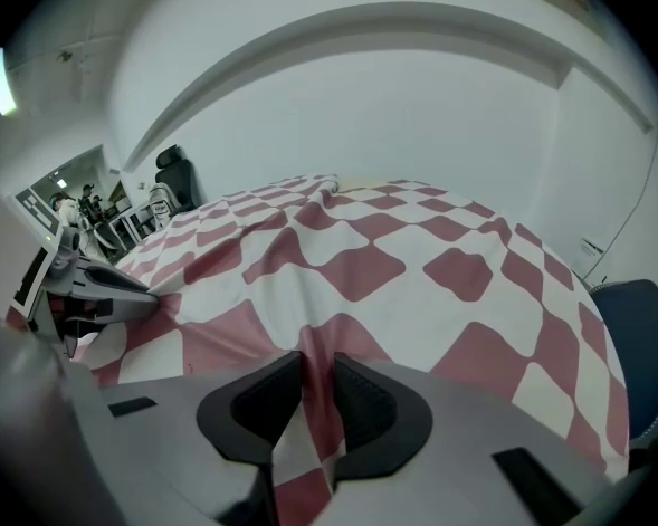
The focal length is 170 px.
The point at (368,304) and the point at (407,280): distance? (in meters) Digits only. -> 0.052
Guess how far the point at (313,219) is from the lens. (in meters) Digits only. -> 0.276
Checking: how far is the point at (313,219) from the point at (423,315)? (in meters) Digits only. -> 0.215
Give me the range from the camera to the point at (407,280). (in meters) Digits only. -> 0.165
